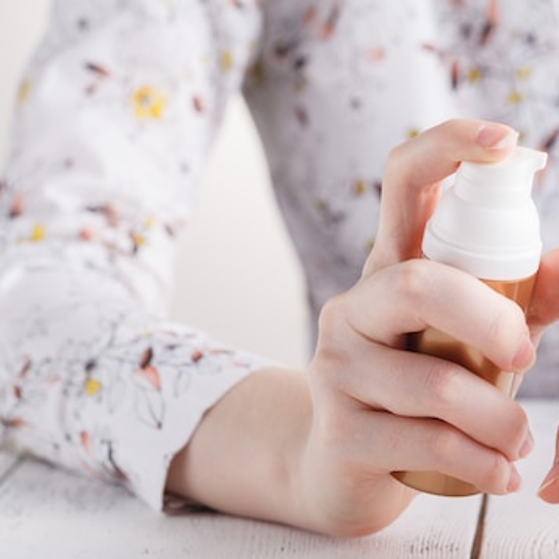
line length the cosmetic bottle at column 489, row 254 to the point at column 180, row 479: 0.20 m
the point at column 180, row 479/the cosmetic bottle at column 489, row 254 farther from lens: The point at column 180, row 479
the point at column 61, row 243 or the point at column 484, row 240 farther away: The point at column 61, row 243
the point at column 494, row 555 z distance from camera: 0.64 m
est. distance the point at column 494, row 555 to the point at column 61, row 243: 0.27 m
